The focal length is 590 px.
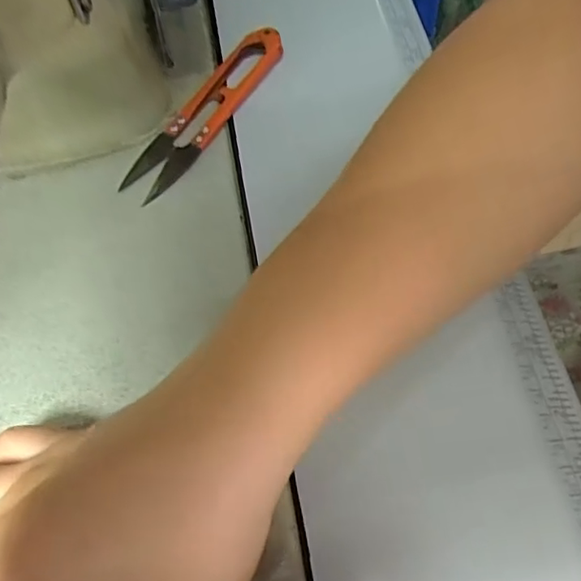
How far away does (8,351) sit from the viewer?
25.2 centimetres

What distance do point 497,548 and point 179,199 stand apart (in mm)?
199

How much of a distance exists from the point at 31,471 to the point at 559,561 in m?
0.182

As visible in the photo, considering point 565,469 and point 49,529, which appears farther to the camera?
point 565,469

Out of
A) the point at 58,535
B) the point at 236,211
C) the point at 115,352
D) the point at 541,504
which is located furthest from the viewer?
the point at 236,211

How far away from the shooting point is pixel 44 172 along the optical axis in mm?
298

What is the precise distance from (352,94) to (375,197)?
0.198m

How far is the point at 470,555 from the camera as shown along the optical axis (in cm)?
20.4

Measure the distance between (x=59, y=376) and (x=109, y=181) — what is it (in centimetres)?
10.0

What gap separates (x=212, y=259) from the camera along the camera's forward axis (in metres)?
0.268

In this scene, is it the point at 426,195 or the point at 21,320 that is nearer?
the point at 426,195

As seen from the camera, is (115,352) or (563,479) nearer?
(563,479)

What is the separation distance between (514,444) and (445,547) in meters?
0.046

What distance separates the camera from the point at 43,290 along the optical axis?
0.263m

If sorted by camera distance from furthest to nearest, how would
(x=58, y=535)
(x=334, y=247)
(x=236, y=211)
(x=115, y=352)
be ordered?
1. (x=236, y=211)
2. (x=115, y=352)
3. (x=334, y=247)
4. (x=58, y=535)

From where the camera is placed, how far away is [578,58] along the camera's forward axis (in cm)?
21.0

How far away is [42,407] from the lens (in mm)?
241

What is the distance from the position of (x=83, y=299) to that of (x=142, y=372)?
4.6 cm

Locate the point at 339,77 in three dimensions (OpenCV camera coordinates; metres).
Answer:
(0.030, -0.132, 0.361)

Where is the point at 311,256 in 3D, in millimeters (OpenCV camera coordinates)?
(7, -11, 189)

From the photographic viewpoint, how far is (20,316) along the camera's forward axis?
0.259 m

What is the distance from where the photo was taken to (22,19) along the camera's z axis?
0.158 metres

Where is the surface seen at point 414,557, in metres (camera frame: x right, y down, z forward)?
(0.043, 0.094, 0.205)
